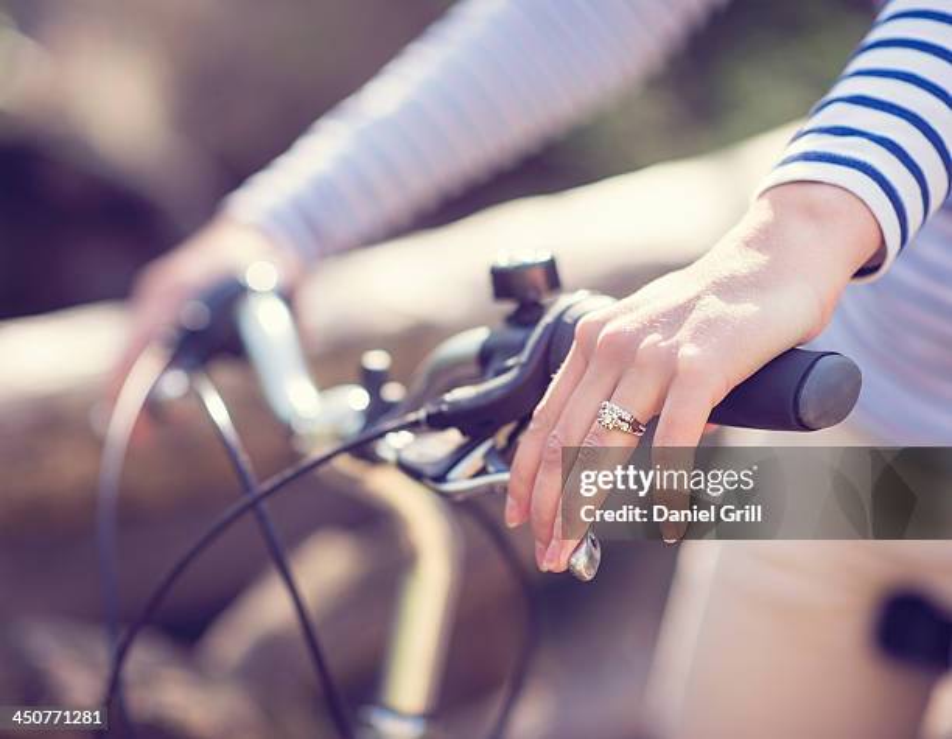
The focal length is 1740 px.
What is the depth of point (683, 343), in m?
0.625
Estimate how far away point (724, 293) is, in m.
0.634
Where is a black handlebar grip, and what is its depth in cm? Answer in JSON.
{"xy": [767, 388], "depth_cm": 62.7}
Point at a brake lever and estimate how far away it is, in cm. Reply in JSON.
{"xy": [490, 478], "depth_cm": 71.4}
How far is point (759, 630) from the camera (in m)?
0.983
